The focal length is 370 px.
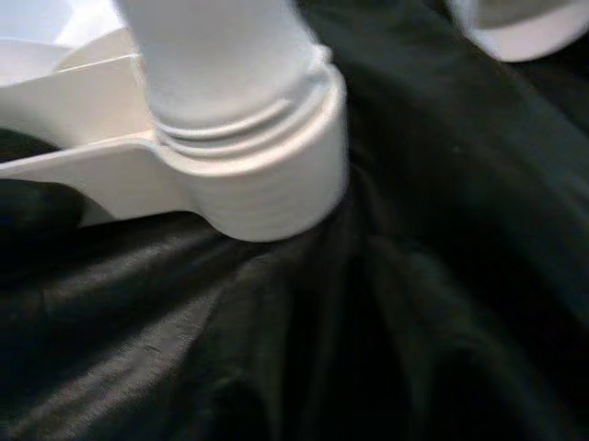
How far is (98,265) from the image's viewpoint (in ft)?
0.323

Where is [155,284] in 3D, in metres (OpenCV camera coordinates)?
(-0.036, 0.017, 0.095)

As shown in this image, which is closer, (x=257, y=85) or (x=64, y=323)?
(x=257, y=85)

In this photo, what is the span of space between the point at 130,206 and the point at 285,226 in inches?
1.73

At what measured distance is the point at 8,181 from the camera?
0.089m

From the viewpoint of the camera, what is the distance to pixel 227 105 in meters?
0.067

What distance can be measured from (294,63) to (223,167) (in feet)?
0.078

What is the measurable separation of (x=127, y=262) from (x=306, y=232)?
0.048m

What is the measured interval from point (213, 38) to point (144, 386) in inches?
2.89

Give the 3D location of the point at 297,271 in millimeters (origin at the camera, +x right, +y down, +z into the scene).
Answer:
(1, 13, 90)

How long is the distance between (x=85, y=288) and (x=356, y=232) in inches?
2.82

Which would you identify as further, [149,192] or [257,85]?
[149,192]

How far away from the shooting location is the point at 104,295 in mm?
95

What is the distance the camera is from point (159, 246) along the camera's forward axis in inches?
3.86

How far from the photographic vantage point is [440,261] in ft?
0.257

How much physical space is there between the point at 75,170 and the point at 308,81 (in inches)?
2.40

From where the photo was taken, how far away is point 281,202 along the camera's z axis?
85mm

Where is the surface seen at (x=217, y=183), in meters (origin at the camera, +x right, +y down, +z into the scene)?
(-0.016, -0.007, 0.076)

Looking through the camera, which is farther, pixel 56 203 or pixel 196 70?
pixel 56 203

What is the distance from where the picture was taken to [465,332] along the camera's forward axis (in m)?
0.061

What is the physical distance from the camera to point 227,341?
0.071m
